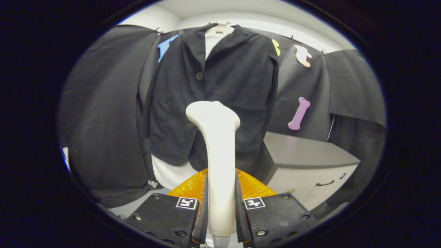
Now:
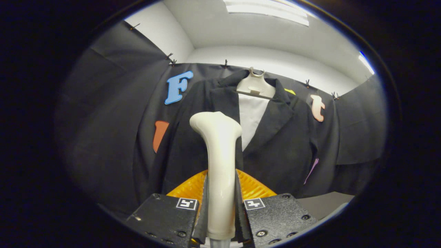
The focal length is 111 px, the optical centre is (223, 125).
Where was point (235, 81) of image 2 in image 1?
[204, 28]
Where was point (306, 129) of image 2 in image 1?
[262, 49]
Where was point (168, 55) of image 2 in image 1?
[156, 29]
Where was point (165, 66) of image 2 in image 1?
[155, 37]
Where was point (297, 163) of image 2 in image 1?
[254, 68]
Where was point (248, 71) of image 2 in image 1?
[217, 23]
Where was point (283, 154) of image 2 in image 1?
[238, 61]
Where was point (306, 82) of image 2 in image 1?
[291, 37]
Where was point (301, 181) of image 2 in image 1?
[263, 84]
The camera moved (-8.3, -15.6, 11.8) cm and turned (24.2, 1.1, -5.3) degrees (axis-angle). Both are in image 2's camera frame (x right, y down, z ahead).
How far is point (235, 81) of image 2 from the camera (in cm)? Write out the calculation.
In image 1: (204, 28)
Lens distortion: too large to triangulate
Estimated depth ≈ 30.2 cm
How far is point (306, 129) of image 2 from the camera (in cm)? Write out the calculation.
In image 1: (262, 49)
Lens distortion: too large to triangulate
Estimated depth ≈ 24.1 cm
